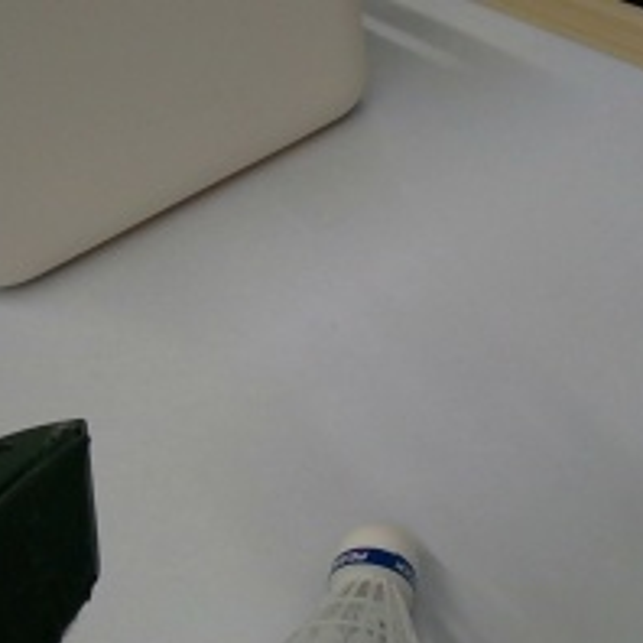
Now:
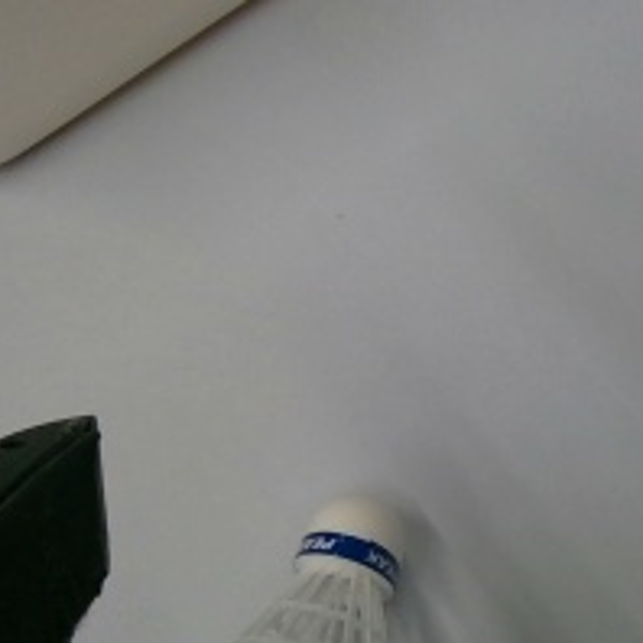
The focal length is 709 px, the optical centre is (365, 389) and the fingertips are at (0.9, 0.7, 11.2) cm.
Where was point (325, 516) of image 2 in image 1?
[354, 538]
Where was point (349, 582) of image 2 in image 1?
[382, 586]
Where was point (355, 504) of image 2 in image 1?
[378, 528]
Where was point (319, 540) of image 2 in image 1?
[353, 555]
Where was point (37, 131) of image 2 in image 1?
[57, 256]
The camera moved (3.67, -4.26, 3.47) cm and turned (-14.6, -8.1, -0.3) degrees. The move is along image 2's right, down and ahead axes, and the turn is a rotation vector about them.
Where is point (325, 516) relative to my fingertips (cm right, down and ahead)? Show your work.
In image 1: (354, 538)
Lens distortion: small
Without the rotation = (354, 538) rotated by (14.6, 8.1, 0.3) degrees = (454, 356)
Parallax in y = 356 − 516 = -160 px
Pixels from centre = 356 − 389 = -33 px
Depth = (focal length × move down − pixels from centre × move ahead) ÷ parallax = (709 × (-4.26) − (-33) × 3.47) ÷ (-160) = (-3020.34 − (-114.51)) ÷ (-160) = -2905.83 ÷ (-160) = 18.2 cm
Right of the camera = (x − centre x) × depth ÷ focal length = (325 − 365) × 18.2 ÷ 709 = -1.0 cm
Down from the camera = (y − centre y) × depth ÷ focal length = (516 − 389) × 18.2 ÷ 709 = 3.3 cm
From the fingertips = (right, down, depth) − fingertips = (-1.0, 3.3, 18.2) − (0.9, 0.7, 11.2) = (-1.9, 2.6, 7.0) cm
Between the fingers? no
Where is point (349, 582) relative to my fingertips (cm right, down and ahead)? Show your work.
In image 1: (382, 586)
Lens distortion: small
Without the rotation = (382, 586) rotated by (14.6, 8.1, 0.3) degrees = (481, 402)
Parallax in y = 402 − 582 = -180 px
Pixels from centre = 402 − 389 = 13 px
Depth = (focal length × move down − pixels from centre × move ahead) ÷ parallax = (709 × (-4.26) − 13 × 3.47) ÷ (-180) = (-3020.34 − 45.11) ÷ (-180) = -3065.45 ÷ (-180) = 17.0 cm
Right of the camera = (x − centre x) × depth ÷ focal length = (349 − 365) × 17.0 ÷ 709 = -0.4 cm
Down from the camera = (y − centre y) × depth ÷ focal length = (582 − 389) × 17.0 ÷ 709 = 4.6 cm
From the fingertips = (right, down, depth) − fingertips = (-0.4, 4.6, 17.0) − (0.9, 0.7, 11.2) = (-1.3, 3.9, 5.8) cm
Between the fingers? no
